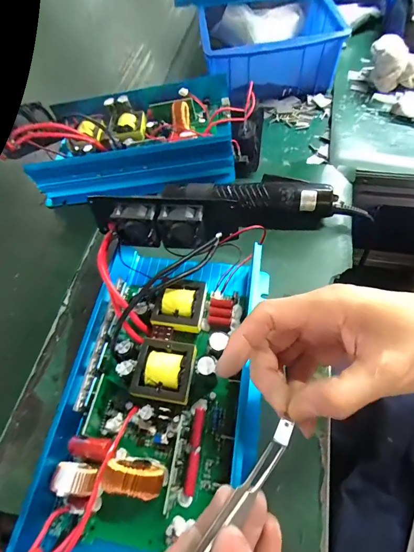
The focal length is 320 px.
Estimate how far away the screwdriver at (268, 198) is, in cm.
36.6
